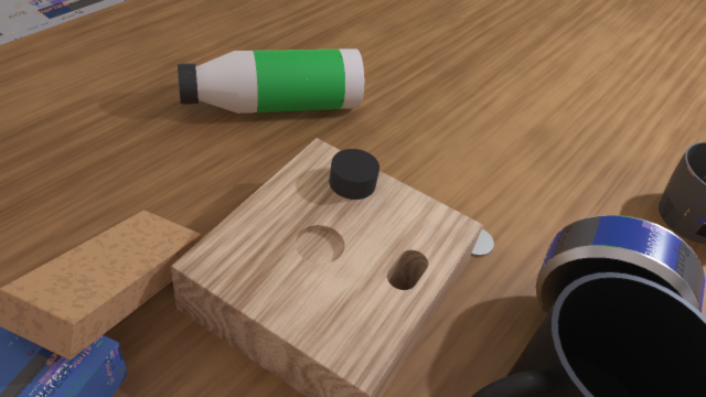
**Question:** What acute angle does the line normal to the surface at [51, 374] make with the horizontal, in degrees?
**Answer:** 90

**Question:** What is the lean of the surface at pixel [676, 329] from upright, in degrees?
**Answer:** 0

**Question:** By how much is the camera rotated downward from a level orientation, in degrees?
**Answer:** 46

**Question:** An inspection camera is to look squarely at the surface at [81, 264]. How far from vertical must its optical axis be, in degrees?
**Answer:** 23

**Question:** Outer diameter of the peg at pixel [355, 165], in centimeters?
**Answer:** 3.0

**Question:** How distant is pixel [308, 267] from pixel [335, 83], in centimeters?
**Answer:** 18.1

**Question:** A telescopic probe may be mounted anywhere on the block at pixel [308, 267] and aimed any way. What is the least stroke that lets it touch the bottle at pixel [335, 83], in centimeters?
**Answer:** 6.4

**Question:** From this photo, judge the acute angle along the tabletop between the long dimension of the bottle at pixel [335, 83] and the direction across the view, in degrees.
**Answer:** 13

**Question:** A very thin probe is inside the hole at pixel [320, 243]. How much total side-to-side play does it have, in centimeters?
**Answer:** 2.8

